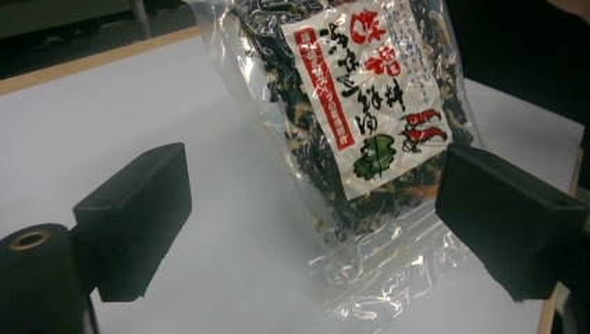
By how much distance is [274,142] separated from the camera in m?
0.198

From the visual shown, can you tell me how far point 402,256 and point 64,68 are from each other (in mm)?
450

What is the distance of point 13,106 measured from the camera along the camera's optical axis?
0.311 metres

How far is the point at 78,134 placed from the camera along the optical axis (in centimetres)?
29.1

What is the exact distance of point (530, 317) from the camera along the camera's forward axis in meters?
0.204

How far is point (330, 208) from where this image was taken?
21.1 cm

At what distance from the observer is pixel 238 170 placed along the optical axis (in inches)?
10.85

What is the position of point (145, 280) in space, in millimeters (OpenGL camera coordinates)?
(-35, -27, -71)

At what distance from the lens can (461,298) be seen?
0.209 m

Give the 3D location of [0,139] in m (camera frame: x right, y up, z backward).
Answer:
(-0.272, 0.025, -0.277)

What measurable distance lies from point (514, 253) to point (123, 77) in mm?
418

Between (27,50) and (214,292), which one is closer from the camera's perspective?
(214,292)

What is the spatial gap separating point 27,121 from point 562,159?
56.6cm

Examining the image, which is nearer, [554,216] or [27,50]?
[554,216]

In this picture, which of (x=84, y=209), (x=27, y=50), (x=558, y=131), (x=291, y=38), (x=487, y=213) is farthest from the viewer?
(x=27, y=50)

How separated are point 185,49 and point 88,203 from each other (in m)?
0.428

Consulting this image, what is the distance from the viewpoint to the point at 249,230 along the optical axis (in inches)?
9.16

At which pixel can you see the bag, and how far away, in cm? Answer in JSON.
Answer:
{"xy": [362, 117], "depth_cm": 21.1}
